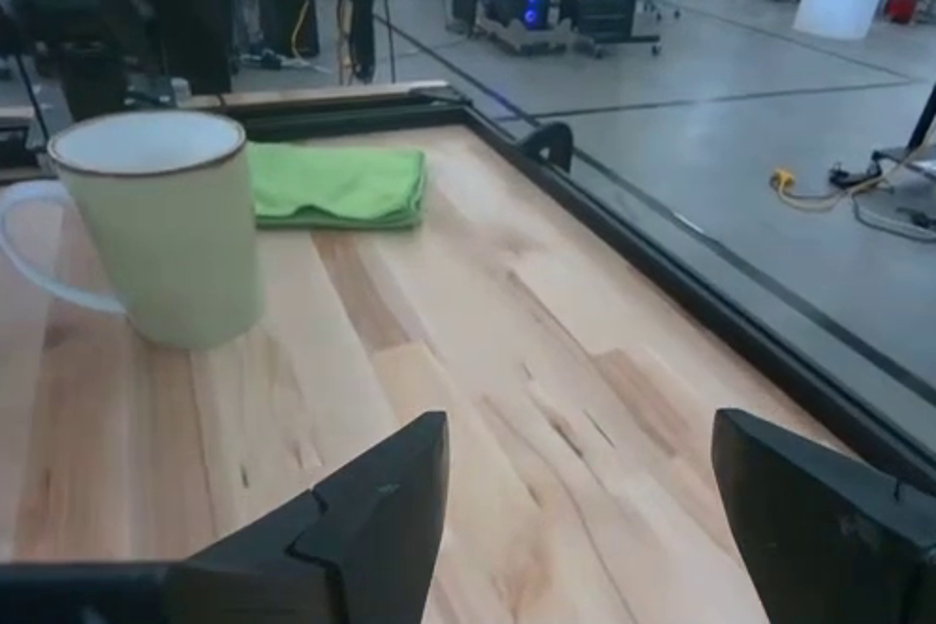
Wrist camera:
The alignment correction needed for the green mug in the end effector's frame is 0.195 m left and 0.005 m up.
